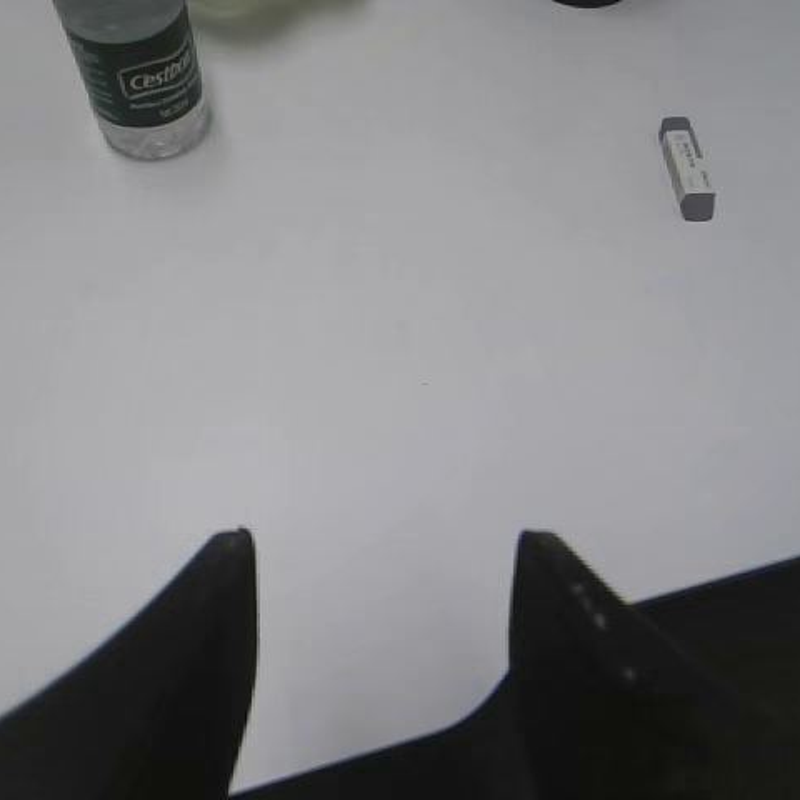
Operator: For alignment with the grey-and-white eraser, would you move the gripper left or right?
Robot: right
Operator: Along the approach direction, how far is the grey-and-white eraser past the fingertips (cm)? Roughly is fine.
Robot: about 35 cm
